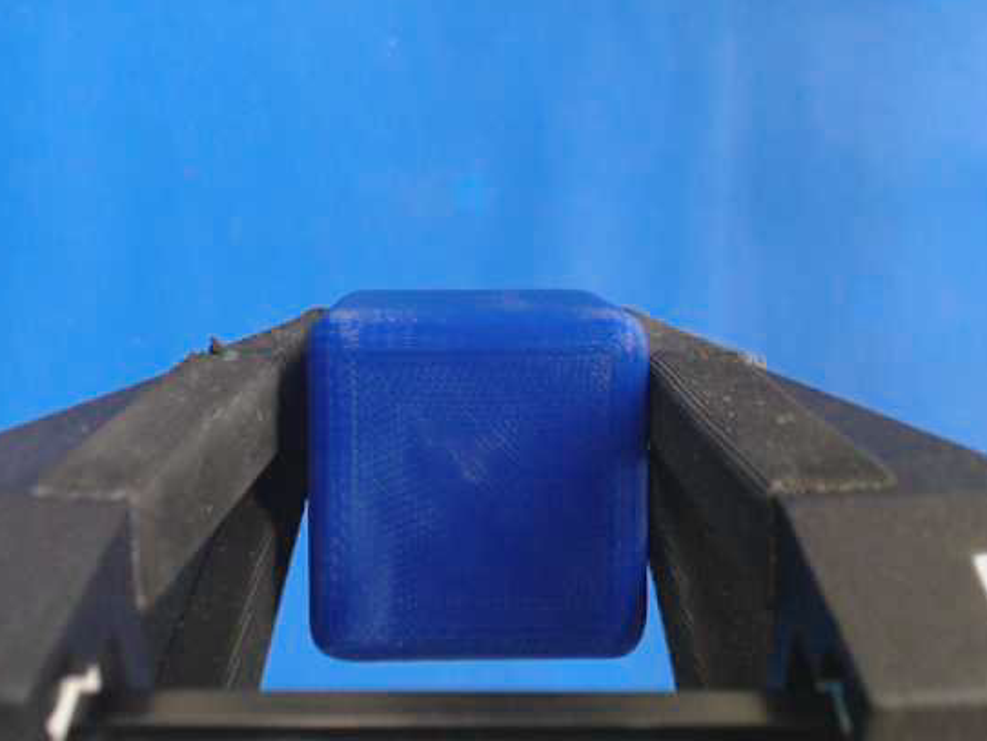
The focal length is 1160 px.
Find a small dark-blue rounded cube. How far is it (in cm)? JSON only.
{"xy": [476, 479], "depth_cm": 12.6}
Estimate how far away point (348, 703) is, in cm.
7.9
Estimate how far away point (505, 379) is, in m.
0.125
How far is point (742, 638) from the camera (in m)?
0.122
